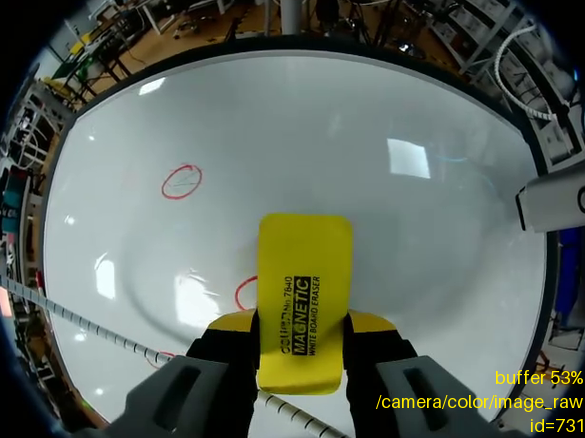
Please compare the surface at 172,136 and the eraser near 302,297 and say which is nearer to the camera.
eraser near 302,297
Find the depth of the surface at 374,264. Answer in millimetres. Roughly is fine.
123
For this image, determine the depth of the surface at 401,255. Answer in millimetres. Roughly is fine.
123
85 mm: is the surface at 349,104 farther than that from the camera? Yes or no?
Yes
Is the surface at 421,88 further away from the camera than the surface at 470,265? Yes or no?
Yes
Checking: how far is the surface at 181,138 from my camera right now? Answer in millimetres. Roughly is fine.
144
